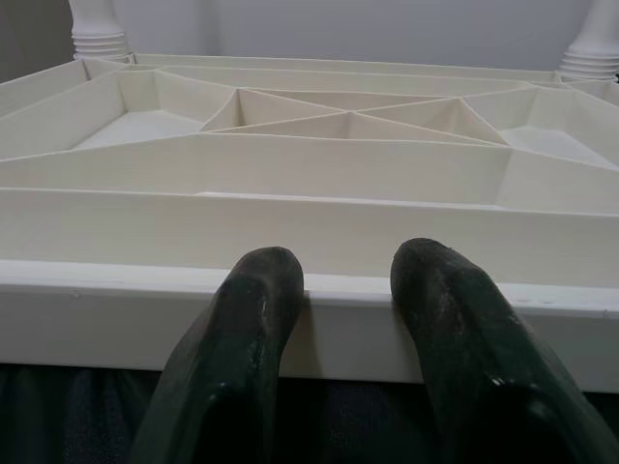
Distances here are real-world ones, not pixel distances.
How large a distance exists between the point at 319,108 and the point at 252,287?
0.222 m

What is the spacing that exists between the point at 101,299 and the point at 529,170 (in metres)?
0.212

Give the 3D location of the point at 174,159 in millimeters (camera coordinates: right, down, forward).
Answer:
(-76, -39, 212)

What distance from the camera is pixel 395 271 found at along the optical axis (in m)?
0.100

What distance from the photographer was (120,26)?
390 millimetres

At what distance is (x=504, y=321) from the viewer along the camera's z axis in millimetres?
61

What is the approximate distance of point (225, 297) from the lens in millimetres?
68

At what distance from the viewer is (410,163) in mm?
226

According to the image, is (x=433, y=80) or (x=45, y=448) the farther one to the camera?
(x=433, y=80)

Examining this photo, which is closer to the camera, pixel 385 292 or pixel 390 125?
pixel 385 292

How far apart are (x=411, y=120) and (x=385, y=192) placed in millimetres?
95

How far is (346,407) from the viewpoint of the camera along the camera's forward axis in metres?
0.118

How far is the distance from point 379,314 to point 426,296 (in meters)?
0.030

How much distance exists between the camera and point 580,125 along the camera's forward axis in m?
0.328

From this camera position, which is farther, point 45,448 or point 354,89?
point 354,89

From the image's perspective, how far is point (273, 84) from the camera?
365 millimetres

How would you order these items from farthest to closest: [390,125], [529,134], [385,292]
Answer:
1. [529,134]
2. [390,125]
3. [385,292]

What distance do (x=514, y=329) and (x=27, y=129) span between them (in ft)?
0.964

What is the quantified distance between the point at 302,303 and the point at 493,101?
31.5 cm

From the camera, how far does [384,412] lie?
11.7 centimetres

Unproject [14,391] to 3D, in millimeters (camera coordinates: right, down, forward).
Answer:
(-100, 54, 130)

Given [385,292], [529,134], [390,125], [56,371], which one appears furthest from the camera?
[529,134]

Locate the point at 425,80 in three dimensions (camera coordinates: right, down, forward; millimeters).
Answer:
(103, -140, 366)
